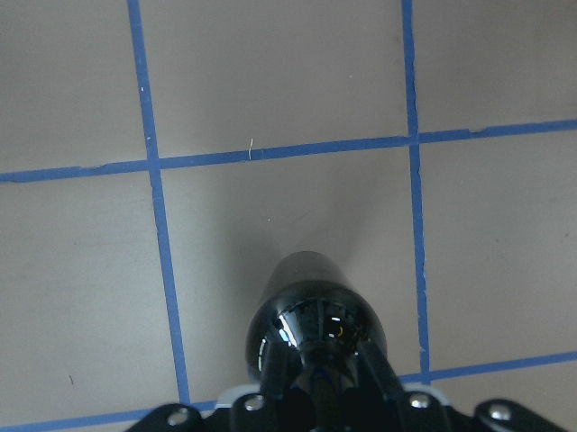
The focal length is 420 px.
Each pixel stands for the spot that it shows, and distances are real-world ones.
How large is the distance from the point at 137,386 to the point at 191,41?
326mm

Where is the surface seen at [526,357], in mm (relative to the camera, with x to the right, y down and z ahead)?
(242, 148, 430)

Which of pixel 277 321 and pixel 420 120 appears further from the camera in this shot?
pixel 420 120

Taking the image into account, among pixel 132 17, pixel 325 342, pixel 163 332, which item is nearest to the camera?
pixel 325 342

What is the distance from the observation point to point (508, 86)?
39.4 centimetres

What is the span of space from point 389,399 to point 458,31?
1.209 ft

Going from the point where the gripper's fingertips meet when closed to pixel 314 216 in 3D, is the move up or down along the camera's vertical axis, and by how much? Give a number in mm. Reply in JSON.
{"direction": "up", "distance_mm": 57}

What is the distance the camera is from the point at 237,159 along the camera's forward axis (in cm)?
38.3

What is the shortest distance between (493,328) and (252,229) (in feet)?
0.865

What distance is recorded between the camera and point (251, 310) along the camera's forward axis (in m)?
0.401

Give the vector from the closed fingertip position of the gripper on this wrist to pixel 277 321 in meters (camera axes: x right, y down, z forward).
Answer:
(-0.019, -0.008, 0.036)

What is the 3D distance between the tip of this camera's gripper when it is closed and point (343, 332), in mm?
29

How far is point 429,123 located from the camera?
1.287 ft

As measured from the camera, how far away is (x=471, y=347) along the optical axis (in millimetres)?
423

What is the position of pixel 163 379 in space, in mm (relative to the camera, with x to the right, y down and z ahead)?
(-124, 159, 402)

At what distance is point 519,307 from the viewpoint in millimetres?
422

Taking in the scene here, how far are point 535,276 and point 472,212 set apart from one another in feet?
0.312

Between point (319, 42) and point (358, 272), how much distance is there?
0.217 metres

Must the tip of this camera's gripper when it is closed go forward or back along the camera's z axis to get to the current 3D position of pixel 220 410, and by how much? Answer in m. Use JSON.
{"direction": "back", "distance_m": 0.042}

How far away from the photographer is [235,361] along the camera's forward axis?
0.406m

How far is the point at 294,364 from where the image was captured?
162mm

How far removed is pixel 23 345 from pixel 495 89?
1.654ft

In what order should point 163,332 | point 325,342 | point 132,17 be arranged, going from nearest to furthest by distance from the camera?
point 325,342, point 132,17, point 163,332

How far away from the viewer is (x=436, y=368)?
1.387 feet

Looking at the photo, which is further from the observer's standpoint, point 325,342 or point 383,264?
point 383,264

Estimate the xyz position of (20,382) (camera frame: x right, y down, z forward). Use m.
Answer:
(-0.258, 0.158, 0.392)

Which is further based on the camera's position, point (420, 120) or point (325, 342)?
point (420, 120)
